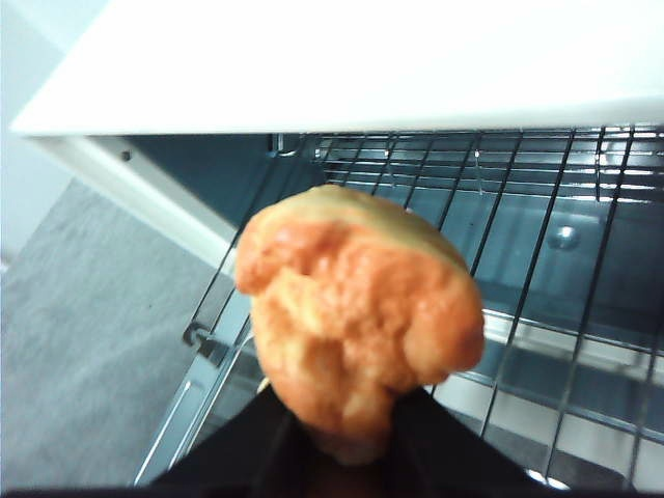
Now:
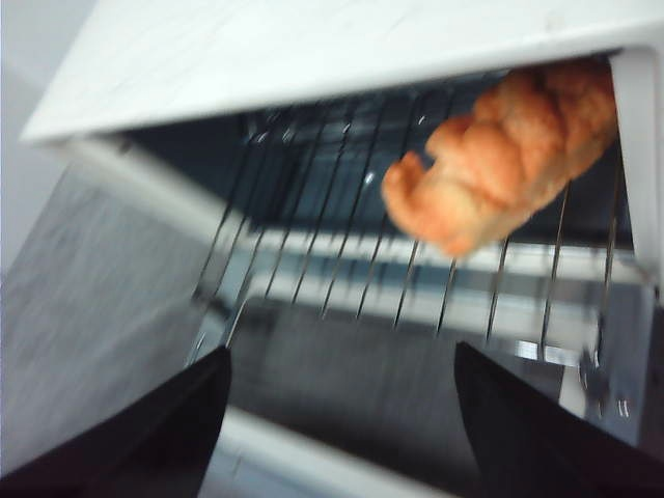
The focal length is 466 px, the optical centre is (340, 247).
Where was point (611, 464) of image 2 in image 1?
on the gripper
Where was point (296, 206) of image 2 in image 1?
hidden
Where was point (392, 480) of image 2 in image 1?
out of view
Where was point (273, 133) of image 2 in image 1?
[304, 148]
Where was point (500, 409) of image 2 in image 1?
on the gripper
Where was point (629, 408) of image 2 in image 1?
out of view
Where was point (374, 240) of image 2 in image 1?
hidden
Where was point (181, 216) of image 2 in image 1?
[185, 236]
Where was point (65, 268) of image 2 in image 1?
[68, 267]
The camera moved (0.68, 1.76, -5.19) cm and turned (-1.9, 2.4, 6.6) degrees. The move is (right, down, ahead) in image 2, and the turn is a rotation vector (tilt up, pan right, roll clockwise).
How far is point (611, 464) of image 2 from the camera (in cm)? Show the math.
Same point in image 1: it moves with the camera, so can't triangulate
Estimated depth: about 6.9 cm
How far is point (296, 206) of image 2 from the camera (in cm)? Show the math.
Same point in image 1: hidden, so can't triangulate
Estimated depth: about 38.1 cm
